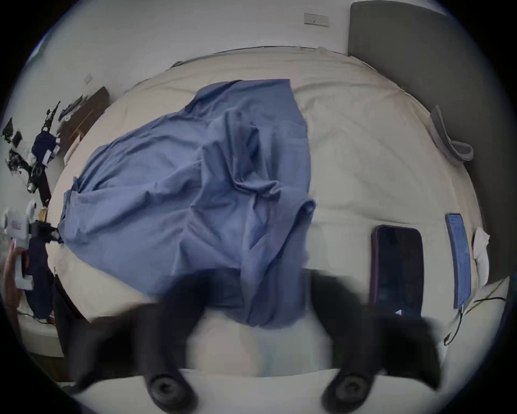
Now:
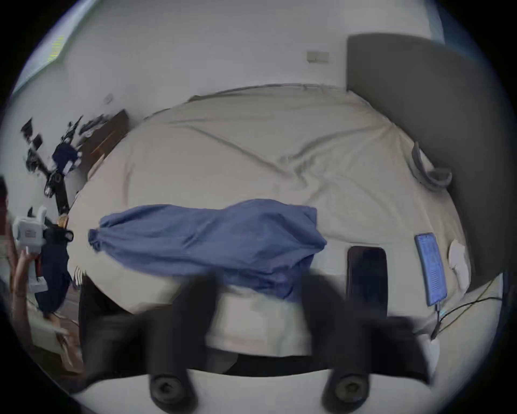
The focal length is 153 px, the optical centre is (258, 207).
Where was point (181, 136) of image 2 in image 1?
[154, 97]
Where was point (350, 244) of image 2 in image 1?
[375, 222]
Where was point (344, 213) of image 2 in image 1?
[363, 173]
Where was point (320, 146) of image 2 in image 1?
[321, 92]
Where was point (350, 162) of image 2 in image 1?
[361, 112]
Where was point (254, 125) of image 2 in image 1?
[237, 75]
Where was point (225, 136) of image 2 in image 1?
[201, 88]
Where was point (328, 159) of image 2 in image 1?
[333, 106]
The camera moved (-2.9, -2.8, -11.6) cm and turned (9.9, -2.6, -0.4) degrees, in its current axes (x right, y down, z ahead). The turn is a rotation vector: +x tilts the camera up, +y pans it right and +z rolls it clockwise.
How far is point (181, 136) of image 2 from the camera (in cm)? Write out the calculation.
In image 1: (154, 97)
Lens distortion: too large to triangulate
Depth ~ 62.1 cm
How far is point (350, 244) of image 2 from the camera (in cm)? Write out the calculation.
In image 1: (375, 222)
Lens distortion: too large to triangulate
Depth ~ 25.0 cm
